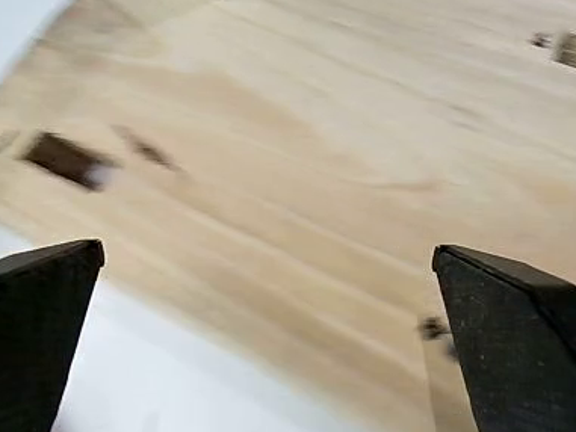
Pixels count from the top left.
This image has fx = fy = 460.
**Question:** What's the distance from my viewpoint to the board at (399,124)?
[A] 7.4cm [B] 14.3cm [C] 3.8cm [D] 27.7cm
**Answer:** [B] 14.3cm

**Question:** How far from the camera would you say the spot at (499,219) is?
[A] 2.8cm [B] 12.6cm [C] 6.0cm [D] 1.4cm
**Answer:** [B] 12.6cm

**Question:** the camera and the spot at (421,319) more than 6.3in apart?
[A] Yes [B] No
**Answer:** [B] No

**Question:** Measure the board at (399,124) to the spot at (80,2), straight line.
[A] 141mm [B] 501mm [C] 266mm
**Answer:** [A] 141mm

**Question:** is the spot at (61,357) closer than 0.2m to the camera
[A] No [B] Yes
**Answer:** [B] Yes

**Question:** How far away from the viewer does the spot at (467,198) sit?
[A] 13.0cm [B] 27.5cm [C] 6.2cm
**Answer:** [A] 13.0cm

